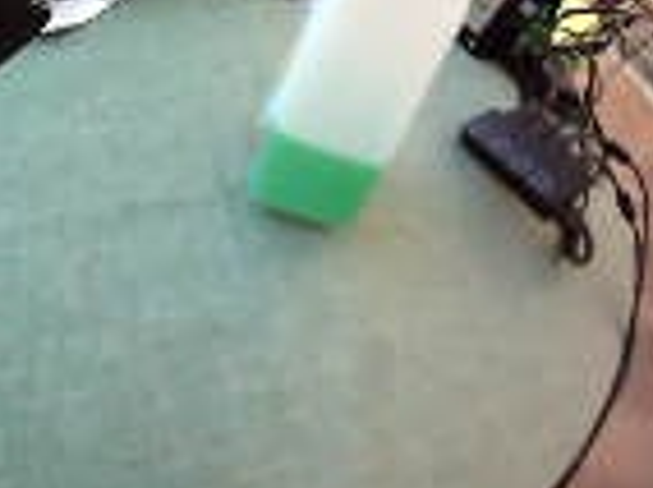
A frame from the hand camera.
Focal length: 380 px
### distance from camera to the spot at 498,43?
about 0.349 meters

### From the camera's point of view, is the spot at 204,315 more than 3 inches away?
yes

